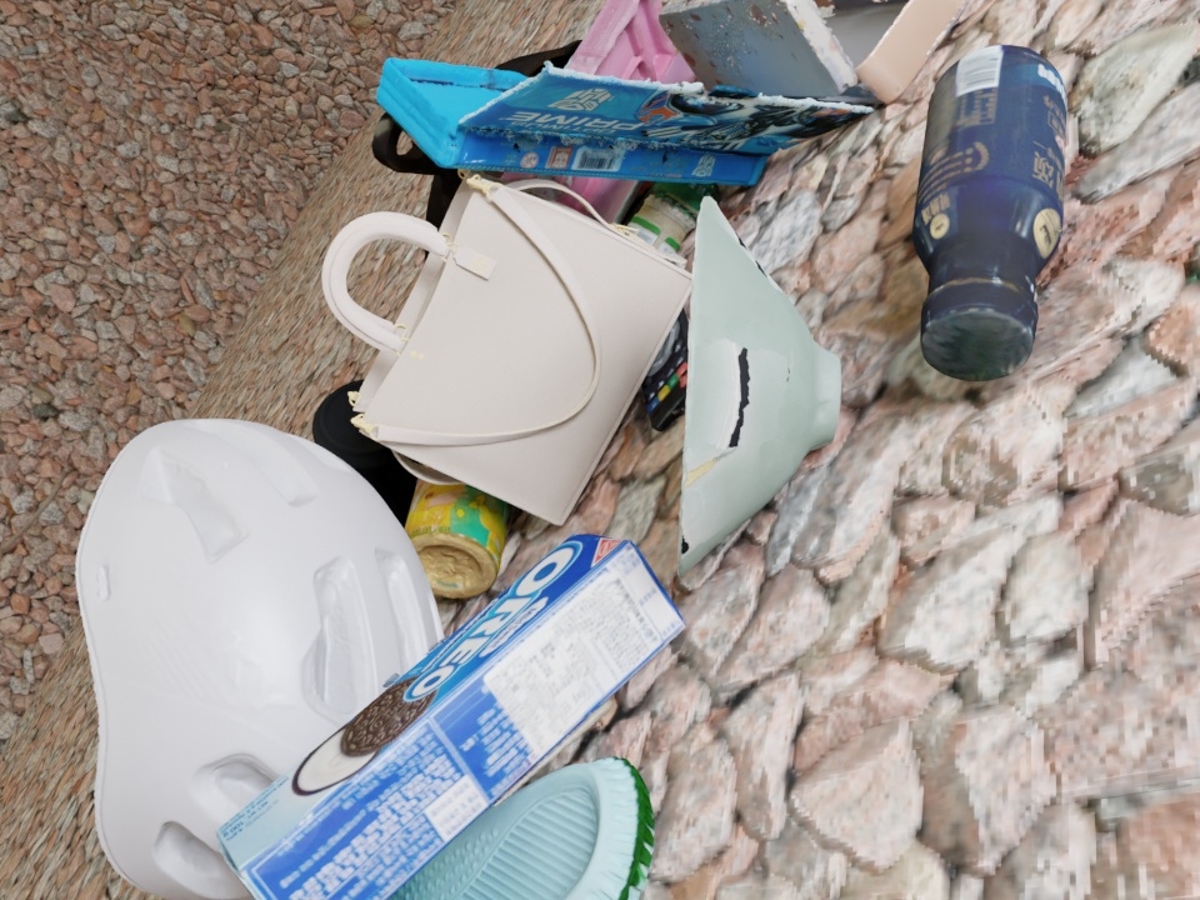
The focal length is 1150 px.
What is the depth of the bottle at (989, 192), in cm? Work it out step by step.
Edge pixels: (1000, 45), (977, 380)
Physical size ≈ 13.8 cm
Size in the image = √((1000 − 977)² + (380 − 45)²) = 336 px
Depth = focal length × physical size ÷ size in the image = 1150 × 13.8 ÷ 336 = 47.2 cm
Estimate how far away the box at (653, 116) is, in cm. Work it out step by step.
Edge pixels: (375, 91), (865, 116)
Physical size ≈ 28.7 cm
Size in the image = √((865 − 375)² + (116 − 91)²) = 491 px
Depth = focal length × physical size ÷ size in the image = 1150 × 28.7 ÷ 491 = 67.2 cm
